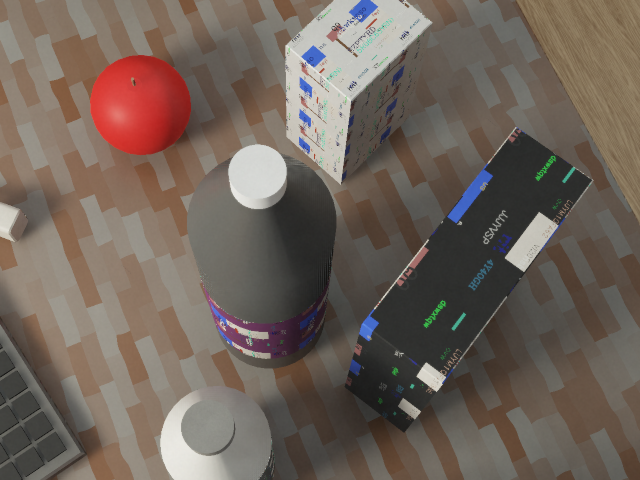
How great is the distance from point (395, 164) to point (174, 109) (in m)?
0.19

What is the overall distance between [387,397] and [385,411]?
52 mm

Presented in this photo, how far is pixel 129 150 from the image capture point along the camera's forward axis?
834mm

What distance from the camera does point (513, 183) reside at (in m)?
0.64

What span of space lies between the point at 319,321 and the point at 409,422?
0.323 ft

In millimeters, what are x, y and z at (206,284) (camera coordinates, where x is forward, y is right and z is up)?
(649, -71, -28)

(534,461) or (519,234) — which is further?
(534,461)

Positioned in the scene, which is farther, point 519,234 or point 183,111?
point 183,111

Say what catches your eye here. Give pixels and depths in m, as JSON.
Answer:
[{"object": "box", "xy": [353, 79], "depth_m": 0.719}]

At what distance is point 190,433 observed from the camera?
23.05 inches

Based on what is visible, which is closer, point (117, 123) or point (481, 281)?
point (481, 281)

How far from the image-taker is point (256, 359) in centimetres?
78.9

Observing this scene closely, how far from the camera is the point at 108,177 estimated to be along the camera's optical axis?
0.86 metres

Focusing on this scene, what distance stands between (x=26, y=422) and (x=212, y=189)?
0.31 m

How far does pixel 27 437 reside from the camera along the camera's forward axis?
30.80 inches

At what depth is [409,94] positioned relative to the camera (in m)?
0.83

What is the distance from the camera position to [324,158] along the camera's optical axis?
0.85 m

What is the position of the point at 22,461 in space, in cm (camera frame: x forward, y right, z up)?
(77.7, -22.2, -16.5)
